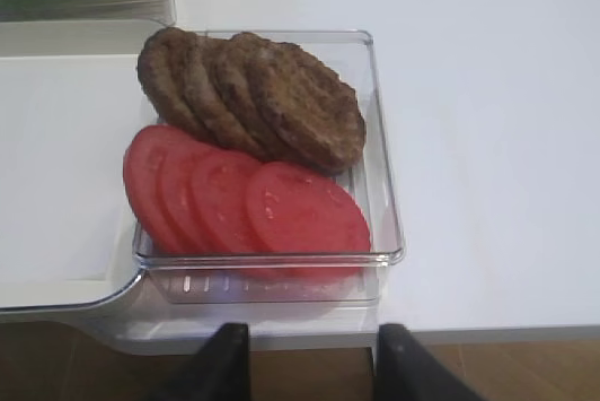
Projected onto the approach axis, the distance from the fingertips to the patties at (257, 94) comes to 8.6 in.
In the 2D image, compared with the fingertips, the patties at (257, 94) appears higher.
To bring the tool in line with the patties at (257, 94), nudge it left.
